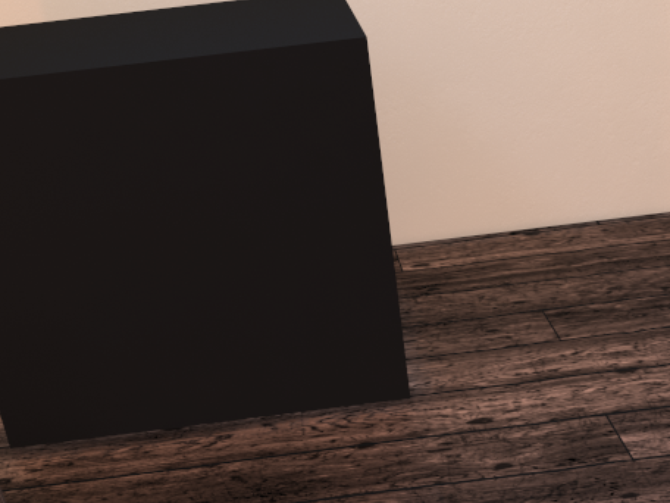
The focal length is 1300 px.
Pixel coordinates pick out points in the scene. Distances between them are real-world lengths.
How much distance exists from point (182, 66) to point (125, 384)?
26.8 inches

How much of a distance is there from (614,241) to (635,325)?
641 millimetres

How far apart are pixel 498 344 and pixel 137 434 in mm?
864

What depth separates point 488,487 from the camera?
93.9 inches

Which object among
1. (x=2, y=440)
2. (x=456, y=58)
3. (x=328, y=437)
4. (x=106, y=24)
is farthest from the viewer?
(x=456, y=58)

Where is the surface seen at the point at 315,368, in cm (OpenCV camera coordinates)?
(-4, 25, 276)

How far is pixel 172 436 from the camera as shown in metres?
2.76

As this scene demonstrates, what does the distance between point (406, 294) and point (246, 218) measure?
2.94ft

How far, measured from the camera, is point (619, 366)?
9.31 feet

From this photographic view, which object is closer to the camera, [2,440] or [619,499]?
[619,499]

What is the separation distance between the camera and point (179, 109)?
2551 mm

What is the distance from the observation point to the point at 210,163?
2.59 m

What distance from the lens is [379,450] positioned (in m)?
2.58

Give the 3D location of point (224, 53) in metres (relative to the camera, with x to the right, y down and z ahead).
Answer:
(-0.21, -0.37, 2.52)

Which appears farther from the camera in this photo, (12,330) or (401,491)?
(12,330)

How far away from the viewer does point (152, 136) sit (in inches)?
101

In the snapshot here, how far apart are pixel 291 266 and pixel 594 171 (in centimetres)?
144

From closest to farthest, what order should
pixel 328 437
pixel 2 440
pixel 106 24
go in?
pixel 328 437, pixel 2 440, pixel 106 24

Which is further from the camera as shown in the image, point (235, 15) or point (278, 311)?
point (235, 15)

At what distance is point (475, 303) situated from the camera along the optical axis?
10.9 feet

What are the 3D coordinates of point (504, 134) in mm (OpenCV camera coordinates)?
(484, -329, 3760)

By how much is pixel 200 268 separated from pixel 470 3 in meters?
1.36

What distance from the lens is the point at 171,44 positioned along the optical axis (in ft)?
8.85
